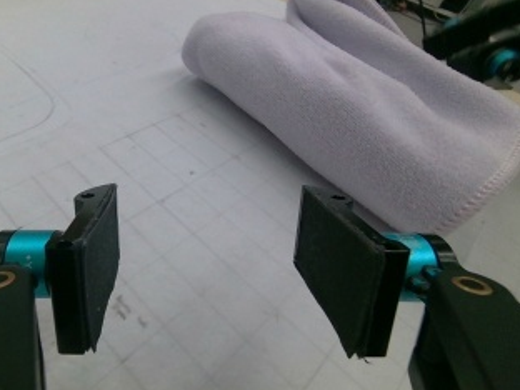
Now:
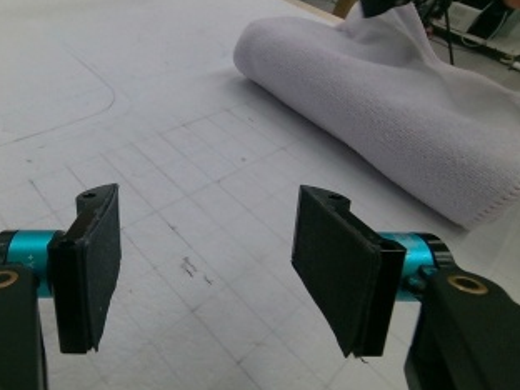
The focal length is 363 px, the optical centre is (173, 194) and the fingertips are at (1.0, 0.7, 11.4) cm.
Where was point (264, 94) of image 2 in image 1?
[216, 95]
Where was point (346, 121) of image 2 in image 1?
[300, 126]
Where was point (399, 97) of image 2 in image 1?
[364, 96]
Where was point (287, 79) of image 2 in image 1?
[239, 79]
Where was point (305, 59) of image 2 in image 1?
[257, 58]
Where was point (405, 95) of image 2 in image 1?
[372, 94]
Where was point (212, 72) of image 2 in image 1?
[164, 71]
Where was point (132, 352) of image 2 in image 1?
out of view
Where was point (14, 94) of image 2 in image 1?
out of view
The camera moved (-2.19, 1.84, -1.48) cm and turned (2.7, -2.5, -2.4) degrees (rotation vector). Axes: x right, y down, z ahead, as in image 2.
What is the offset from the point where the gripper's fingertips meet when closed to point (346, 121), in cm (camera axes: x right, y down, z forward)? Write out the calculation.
Match in image 1: (300, 126)
Lens distortion: small
Corrected for the turn = (300, 126) rotated by (-2.7, 2.5, 2.4) degrees = (319, 148)
Parallax in x = 319 - 346 = -27 px
Pixels from centre = 319 - 173 = 146 px
Depth = (focal length * move right - pixels from centre * move ahead) / parallax = (363 * (-2.19) - 146 * (-1.48)) / (-27) = (-794.97 - (-216.08)) / (-27) = -578.89 / (-27) = 21.4 cm
Right of the camera = (x - centre x) * depth / focal length = (346 - 173) * 21.4 / 363 = 10.2 cm
Down from the camera = (y - centre y) * depth / focal length = (121 - 194) * 21.4 / 363 = -4.3 cm
From the fingertips = (right, down, depth) - fingertips = (10.2, -4.3, 21.4) - (1.0, 0.7, 11.4) = (9.2, -5.0, 10.0) cm
Between the fingers? no
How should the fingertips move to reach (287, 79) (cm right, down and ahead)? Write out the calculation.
Match in image 1: (239, 79)
Lens distortion: small
Corrected for the turn = (239, 79) rotated by (-2.7, 2.5, 2.4) degrees = (259, 100)
Parallax in x = 259 - 287 = -28 px
Pixels from centre = 259 - 173 = 86 px
Depth = (focal length * move right - pixels from centre * move ahead) / parallax = (363 * (-2.19) - 86 * (-1.48)) / (-28) = (-794.97 - (-127.28)) / (-28) = -667.69 / (-28) = 23.8 cm
Right of the camera = (x - centre x) * depth / focal length = (287 - 173) * 23.8 / 363 = 7.5 cm
Down from the camera = (y - centre y) * depth / focal length = (79 - 194) * 23.8 / 363 = -7.5 cm
From the fingertips = (right, down, depth) - fingertips = (7.5, -7.5, 23.8) - (1.0, 0.7, 11.4) = (6.5, -8.2, 12.4) cm
Between the fingers? no
